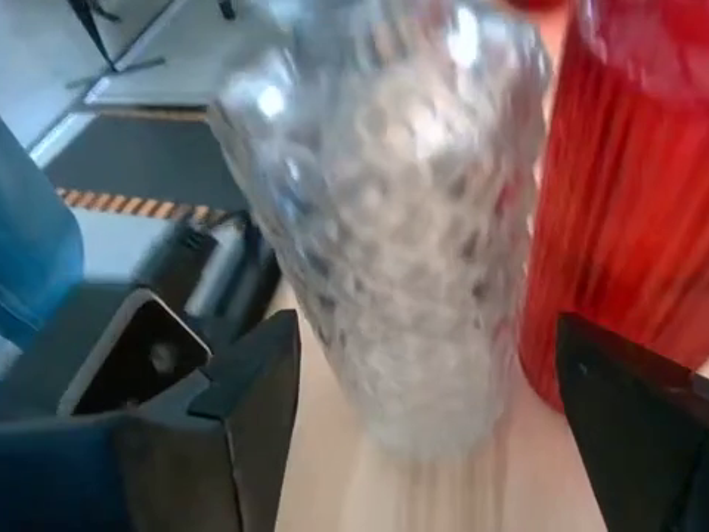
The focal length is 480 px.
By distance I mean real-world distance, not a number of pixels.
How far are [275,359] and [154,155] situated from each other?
1.860m

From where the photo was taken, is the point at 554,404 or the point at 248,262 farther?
the point at 248,262

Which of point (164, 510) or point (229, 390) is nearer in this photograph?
point (164, 510)

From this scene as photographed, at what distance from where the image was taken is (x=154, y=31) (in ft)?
7.961

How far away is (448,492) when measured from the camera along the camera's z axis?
0.141 metres

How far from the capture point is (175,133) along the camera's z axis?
1819 millimetres

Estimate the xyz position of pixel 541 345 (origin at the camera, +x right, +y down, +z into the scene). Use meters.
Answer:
(0.052, 0.022, 0.129)

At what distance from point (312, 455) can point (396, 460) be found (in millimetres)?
28

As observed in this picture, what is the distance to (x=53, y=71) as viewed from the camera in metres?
2.343

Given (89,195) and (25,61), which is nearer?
(89,195)

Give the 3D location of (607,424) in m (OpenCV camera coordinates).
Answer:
(0.045, 0.028, 0.081)

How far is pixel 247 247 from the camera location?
0.205 meters

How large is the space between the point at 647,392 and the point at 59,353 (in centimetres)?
14.0

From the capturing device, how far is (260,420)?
7.4 centimetres

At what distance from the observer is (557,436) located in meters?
0.143

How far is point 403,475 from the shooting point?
0.480 feet

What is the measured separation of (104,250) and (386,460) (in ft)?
5.103
